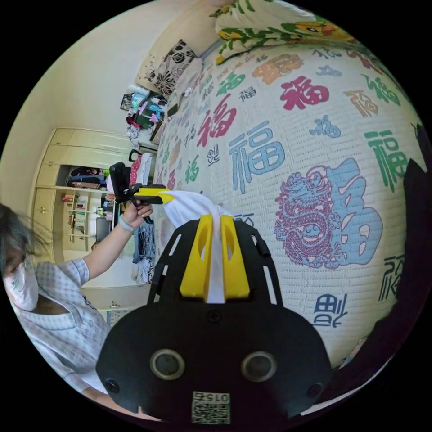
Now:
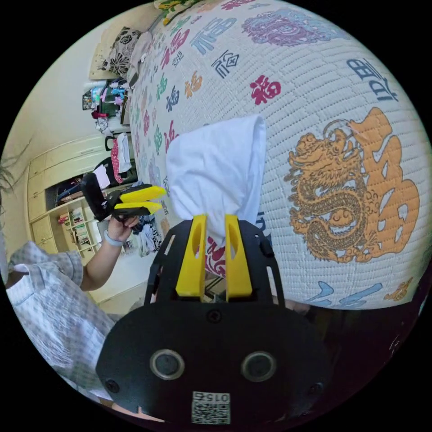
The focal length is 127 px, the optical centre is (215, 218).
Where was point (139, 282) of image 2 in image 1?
[116, 286]
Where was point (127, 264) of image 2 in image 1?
[111, 266]
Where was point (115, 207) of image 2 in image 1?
moved
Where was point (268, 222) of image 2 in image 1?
hidden
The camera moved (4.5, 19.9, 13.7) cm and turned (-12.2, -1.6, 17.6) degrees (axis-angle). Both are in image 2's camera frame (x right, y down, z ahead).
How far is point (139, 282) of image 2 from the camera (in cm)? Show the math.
In image 1: (116, 286)
Lens distortion: too large to triangulate
Estimated depth: about 237.4 cm
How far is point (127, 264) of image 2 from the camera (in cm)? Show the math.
In image 1: (111, 266)
Lens distortion: too large to triangulate
Estimated depth: about 218.8 cm
